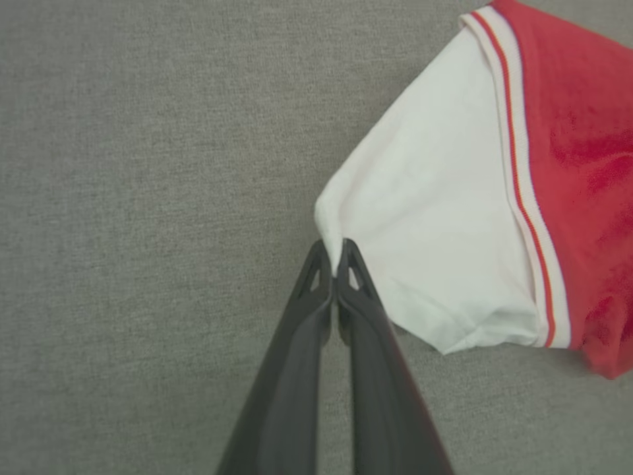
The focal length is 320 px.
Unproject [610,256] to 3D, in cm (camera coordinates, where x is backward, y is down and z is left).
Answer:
(-15.4, 1.0, -14.7)

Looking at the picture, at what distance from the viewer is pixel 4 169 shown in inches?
5.89

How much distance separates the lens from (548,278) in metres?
0.15

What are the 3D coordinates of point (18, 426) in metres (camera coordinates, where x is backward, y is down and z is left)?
(-0.135, 0.082, 0.129)

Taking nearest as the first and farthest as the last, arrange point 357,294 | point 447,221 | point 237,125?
point 357,294 → point 447,221 → point 237,125

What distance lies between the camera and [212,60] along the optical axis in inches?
6.56

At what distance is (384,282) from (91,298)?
129 mm

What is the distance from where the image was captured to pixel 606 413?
0.16m

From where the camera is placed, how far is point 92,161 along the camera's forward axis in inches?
6.02

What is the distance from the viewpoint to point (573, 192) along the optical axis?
0.516 feet

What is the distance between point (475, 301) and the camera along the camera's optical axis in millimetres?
138

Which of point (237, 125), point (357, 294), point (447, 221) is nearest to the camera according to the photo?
point (357, 294)

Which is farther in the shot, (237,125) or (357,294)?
(237,125)

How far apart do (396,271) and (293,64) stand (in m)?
0.12

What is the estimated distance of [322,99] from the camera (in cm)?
16.8

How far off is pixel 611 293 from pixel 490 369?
71 millimetres

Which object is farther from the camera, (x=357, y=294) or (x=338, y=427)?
(x=338, y=427)

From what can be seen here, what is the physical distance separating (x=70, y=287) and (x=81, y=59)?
118mm

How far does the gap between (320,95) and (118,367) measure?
162 millimetres

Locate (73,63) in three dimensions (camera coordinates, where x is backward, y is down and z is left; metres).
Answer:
(-0.161, -0.090, 0.127)

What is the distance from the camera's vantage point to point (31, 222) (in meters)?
0.15

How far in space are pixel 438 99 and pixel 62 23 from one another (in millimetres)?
200
